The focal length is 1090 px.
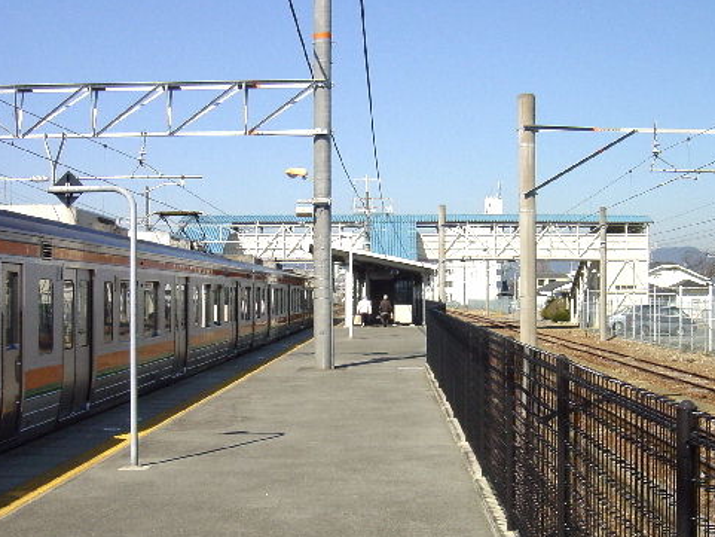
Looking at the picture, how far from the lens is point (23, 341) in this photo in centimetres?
1134

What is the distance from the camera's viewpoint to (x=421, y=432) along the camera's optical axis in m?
12.6

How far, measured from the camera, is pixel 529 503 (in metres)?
6.75

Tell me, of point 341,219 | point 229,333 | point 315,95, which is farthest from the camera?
point 341,219

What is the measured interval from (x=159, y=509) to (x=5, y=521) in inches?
43.9

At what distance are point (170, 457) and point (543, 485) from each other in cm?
543

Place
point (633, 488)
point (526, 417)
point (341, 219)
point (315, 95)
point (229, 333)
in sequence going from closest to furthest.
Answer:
point (633, 488)
point (526, 417)
point (315, 95)
point (229, 333)
point (341, 219)

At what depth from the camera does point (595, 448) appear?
4.85 m

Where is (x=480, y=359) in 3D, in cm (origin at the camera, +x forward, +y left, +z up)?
(977, -111, -82)

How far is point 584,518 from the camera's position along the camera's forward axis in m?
5.09

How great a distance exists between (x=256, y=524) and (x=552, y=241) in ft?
171

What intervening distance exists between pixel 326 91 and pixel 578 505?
1635 cm

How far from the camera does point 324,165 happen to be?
21099 millimetres

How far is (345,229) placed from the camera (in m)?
73.7

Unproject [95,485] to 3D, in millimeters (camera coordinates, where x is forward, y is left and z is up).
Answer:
(9267, 2214, -1838)

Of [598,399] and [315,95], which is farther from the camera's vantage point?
[315,95]

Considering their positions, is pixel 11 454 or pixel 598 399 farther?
pixel 11 454

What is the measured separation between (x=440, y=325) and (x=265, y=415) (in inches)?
186

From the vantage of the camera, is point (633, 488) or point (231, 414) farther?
point (231, 414)

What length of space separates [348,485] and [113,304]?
22.5ft

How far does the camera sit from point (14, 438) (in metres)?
11.3

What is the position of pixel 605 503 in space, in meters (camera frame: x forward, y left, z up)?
(4.69, -1.08, -1.02)

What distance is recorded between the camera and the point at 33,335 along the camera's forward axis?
11.7m
